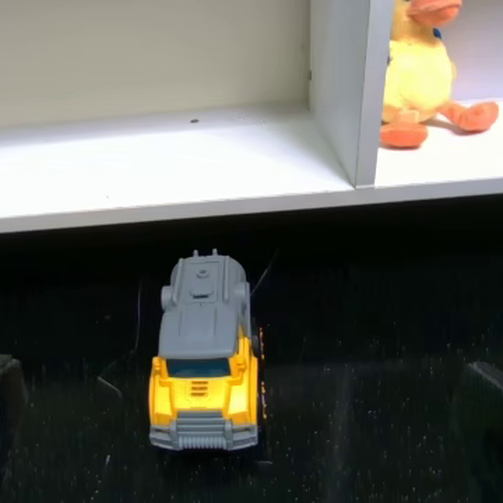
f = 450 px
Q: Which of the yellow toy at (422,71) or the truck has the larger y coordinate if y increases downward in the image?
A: the truck
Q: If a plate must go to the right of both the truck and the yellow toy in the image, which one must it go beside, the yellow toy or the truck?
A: the yellow toy
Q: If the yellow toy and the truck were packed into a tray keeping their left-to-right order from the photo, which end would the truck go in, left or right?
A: left
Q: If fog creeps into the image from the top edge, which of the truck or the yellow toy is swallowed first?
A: the yellow toy
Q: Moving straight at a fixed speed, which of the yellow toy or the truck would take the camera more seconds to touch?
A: the yellow toy
